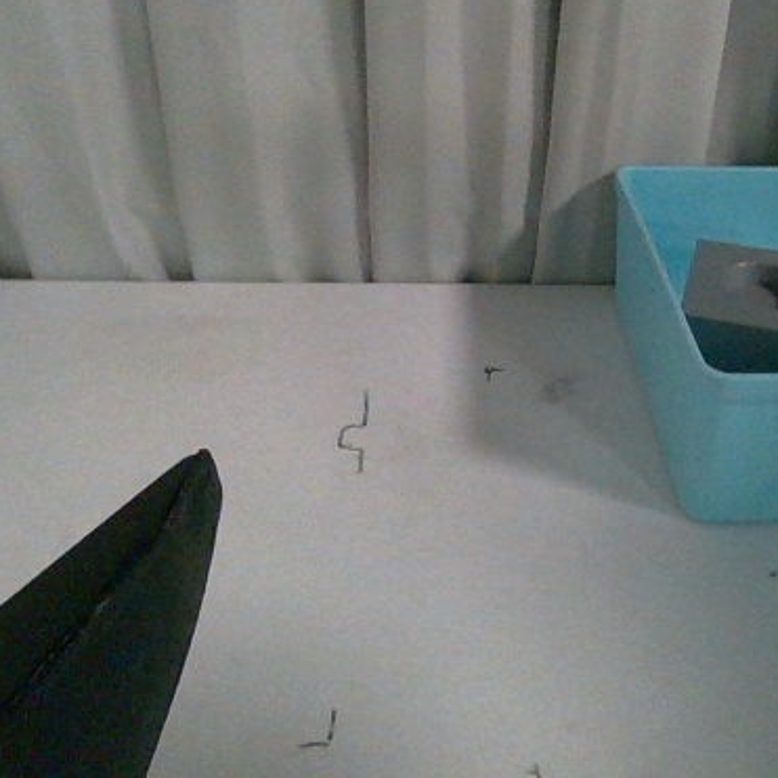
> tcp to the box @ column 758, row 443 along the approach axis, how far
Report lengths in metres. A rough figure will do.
About 0.23 metres.
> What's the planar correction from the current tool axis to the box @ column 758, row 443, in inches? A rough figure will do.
Right by 5 inches, down by 8 inches.
